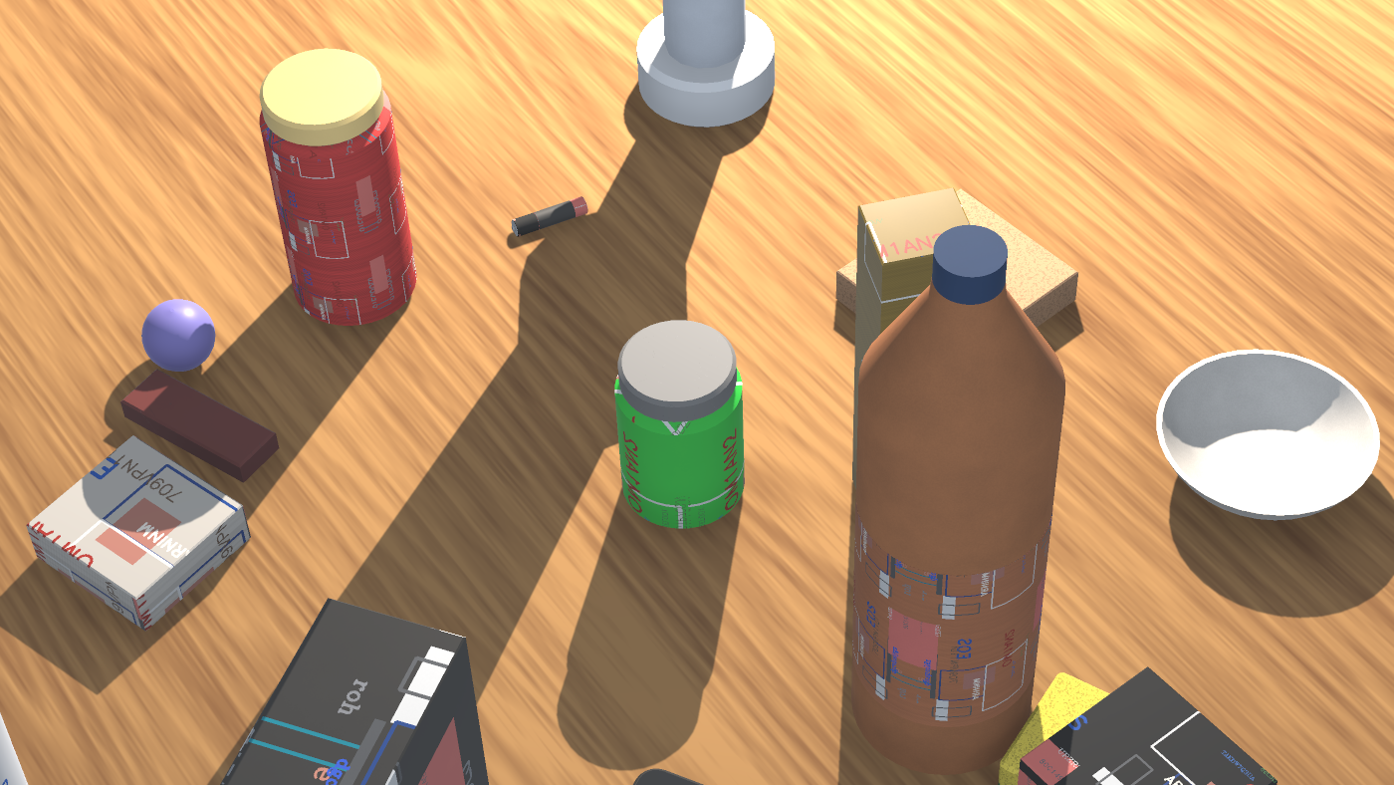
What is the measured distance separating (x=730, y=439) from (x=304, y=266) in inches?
10.78

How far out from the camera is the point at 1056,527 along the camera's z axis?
1370mm

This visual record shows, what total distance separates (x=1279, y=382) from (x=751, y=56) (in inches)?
14.84

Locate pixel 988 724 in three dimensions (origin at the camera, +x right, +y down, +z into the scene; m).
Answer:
(0.137, 0.157, 1.246)

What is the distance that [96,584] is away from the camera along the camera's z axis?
1.345 meters

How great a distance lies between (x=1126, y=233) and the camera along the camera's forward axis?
1513mm

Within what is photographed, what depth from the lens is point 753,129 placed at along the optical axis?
5.189 feet

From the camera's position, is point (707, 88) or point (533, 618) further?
point (707, 88)

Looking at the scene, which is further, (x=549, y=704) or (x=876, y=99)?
(x=876, y=99)

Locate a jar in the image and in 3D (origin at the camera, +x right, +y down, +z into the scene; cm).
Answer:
(338,186), at (-19.0, -10.9, 139.6)

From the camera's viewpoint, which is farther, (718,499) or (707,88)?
(707,88)

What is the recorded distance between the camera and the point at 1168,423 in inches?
54.52

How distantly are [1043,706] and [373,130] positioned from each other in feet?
1.507

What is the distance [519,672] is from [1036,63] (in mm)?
539

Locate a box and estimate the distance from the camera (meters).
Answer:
(138, 532), 1.350 meters

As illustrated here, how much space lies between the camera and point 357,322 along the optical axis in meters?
1.472

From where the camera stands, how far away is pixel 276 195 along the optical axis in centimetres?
142.5

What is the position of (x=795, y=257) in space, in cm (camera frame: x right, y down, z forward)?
(5.6, -7.7, 150.8)

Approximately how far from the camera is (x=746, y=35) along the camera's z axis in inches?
62.42
